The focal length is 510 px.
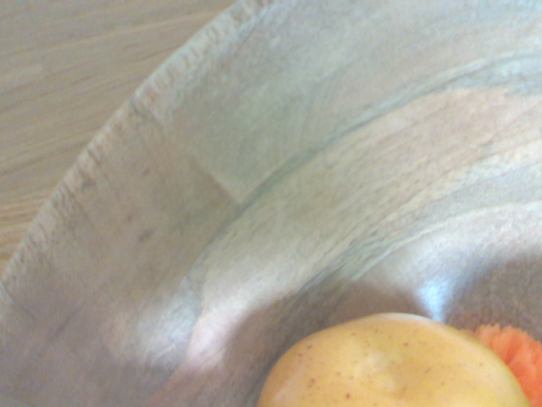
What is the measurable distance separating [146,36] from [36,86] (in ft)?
0.17

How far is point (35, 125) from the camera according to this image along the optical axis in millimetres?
216

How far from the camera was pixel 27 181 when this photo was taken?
217 millimetres

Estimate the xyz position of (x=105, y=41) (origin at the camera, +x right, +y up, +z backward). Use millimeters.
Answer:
(-68, 64, -212)

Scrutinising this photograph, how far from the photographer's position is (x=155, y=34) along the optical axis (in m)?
0.21

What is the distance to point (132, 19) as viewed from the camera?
211 millimetres

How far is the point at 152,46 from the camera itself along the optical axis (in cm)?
21.1

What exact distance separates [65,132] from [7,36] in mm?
46

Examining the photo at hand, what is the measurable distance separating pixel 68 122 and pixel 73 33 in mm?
36

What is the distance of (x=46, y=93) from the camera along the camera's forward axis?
21.5 cm

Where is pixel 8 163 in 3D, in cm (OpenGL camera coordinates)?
(-11.0, 1.5, -21.8)

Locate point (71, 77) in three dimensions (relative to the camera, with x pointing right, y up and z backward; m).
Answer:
(-0.083, 0.050, -0.214)

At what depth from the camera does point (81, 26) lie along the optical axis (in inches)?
8.35

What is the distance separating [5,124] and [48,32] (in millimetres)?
42

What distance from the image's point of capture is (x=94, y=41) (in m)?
0.21

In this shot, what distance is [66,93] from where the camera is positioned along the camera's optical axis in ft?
0.70

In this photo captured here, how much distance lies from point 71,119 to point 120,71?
2.9cm

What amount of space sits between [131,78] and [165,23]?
0.03 meters
